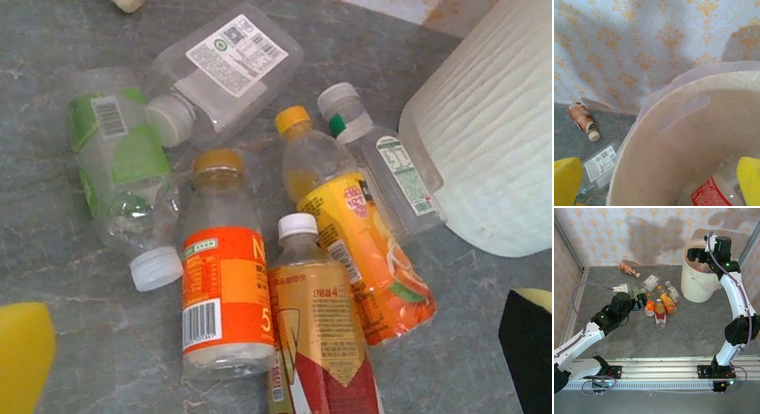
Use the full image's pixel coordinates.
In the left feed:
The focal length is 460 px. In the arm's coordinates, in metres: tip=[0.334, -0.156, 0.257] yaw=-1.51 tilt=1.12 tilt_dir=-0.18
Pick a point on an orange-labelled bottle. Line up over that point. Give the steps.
Orange-labelled bottle: pixel (223, 272)
Spot straight below the gripper: (109, 412)
Offset right in the image ≈ 0.049 m
Offset up in the image ≈ 0.074 m
Image right, in the arm's axes = (cos(yaw), sin(yaw)) = (cos(-1.51), sin(-1.51)) = (0.061, -0.998)
Image up, in the arm's axes = (-sin(yaw), cos(yaw)) = (0.998, 0.061)
Move = offset right · image right + offset up · image up = 0.049 · (0.061, -0.998) + 0.074 · (0.998, 0.061) = (0.077, -0.044) m
Target = tip + move = (0.334, -0.156) + (0.077, -0.044) = (0.411, -0.200) m
Length of the move = √(0.077² + (-0.044)²) = 0.089 m
Lined up before the move (within 0.02 m)? 0.089 ≥ 0.02, so no
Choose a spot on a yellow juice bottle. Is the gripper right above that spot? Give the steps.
Yellow juice bottle: pixel (363, 236)
Spot straight below the gripper: (109, 412)
Offset right in the image ≈ 0.157 m
Offset up in the image ≈ 0.118 m
Image right, in the arm's axes = (cos(yaw), sin(yaw)) = (cos(-1.51), sin(-1.51)) = (0.061, -0.998)
Image up, in the arm's axes = (-sin(yaw), cos(yaw)) = (0.998, 0.061)
Move = offset right · image right + offset up · image up = 0.157 · (0.061, -0.998) + 0.118 · (0.998, 0.061) = (0.127, -0.149) m
Target = tip + move = (0.334, -0.156) + (0.127, -0.149) = (0.461, -0.305) m
Length of the move = √(0.127² + (-0.149)²) = 0.196 m
Lined up (within 0.02 m)? 0.196 ≥ 0.02, so no
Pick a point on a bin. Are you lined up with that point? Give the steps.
Bin: pixel (542, 121)
Spot straight below the gripper: (109, 412)
Offset right in the image ≈ 0.276 m
Offset up in the image ≈ 0.198 m
Image right, in the arm's axes = (cos(yaw), sin(yaw)) = (cos(-1.51), sin(-1.51)) = (0.061, -0.998)
Image up, in the arm's axes = (-sin(yaw), cos(yaw)) = (0.998, 0.061)
Move = offset right · image right + offset up · image up = 0.276 · (0.061, -0.998) + 0.198 · (0.998, 0.061) = (0.214, -0.263) m
Target = tip + move = (0.334, -0.156) + (0.214, -0.263) = (0.548, -0.419) m
Length of the move = √(0.214² + (-0.263)²) = 0.339 m
Lined up (within 0.02 m)? 0.339 ≥ 0.02, so no
